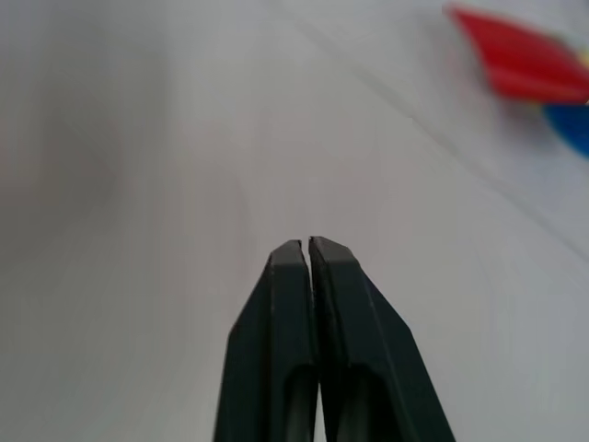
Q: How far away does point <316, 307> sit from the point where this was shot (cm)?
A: 7.3 centimetres
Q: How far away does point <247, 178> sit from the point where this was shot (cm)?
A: 17.5 centimetres
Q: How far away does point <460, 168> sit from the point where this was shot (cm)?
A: 22.3 centimetres
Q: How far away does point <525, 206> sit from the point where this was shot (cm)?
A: 22.6 centimetres
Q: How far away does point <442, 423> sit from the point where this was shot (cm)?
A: 5.3 centimetres
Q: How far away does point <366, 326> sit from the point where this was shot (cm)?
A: 6.2 centimetres
